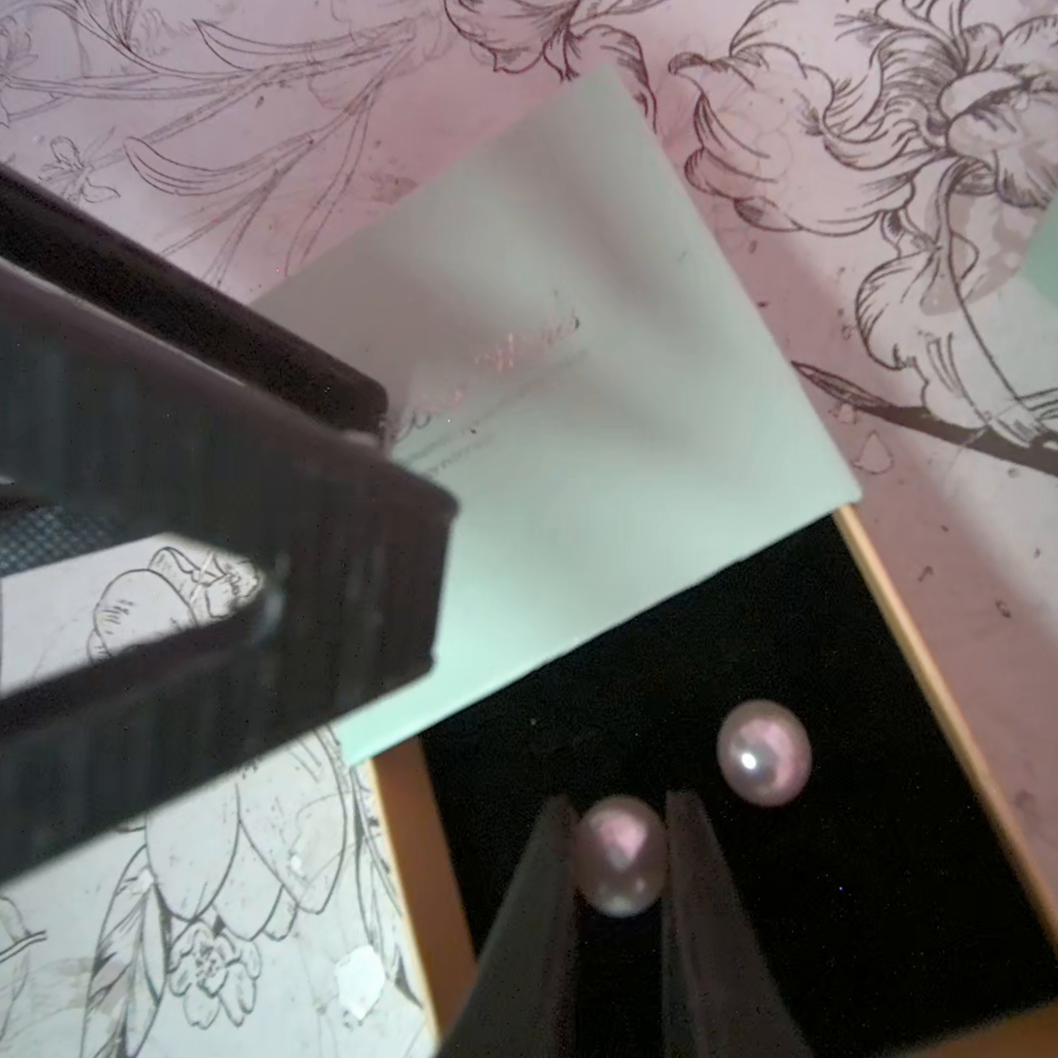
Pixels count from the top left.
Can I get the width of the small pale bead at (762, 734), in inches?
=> Probably around 0.6 in.
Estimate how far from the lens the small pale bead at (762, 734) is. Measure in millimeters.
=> The small pale bead at (762, 734) sits about 101 mm away.
